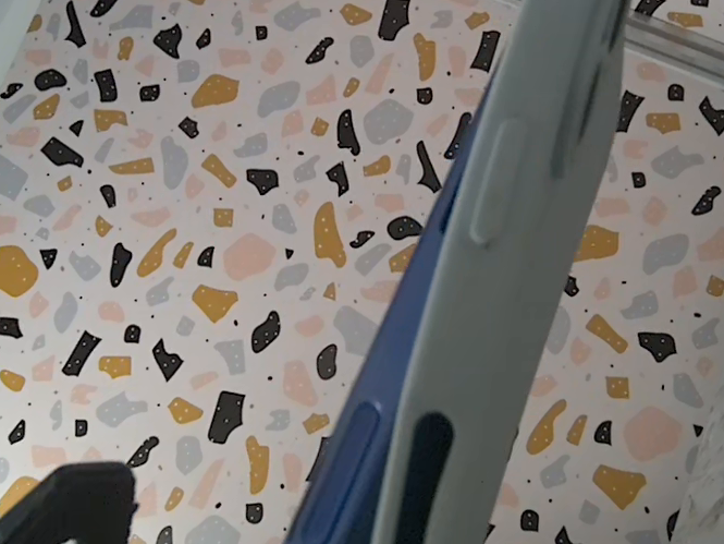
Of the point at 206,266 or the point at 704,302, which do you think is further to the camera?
the point at 206,266

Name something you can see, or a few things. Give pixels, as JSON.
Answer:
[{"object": "phone case", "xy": [516, 240]}]

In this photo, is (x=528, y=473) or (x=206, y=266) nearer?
(x=528, y=473)

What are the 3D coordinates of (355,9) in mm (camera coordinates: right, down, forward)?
(-6, -313, 930)

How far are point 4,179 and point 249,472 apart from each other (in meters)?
0.471

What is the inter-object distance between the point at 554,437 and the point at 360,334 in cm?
24.5

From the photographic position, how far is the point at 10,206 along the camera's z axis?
947 mm

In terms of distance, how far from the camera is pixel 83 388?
2.908 ft

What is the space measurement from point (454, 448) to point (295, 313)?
80.1cm

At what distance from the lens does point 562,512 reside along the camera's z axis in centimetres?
79.2

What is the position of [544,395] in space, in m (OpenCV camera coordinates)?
(0.209, 0.129, 0.820)

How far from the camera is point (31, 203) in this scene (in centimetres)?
94.5

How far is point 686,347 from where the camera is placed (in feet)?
2.658

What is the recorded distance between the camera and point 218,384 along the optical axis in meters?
0.870

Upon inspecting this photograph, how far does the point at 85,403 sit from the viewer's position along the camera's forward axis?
88.2cm

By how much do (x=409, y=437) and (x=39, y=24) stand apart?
41.47 inches

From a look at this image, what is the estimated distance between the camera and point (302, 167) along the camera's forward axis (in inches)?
35.74
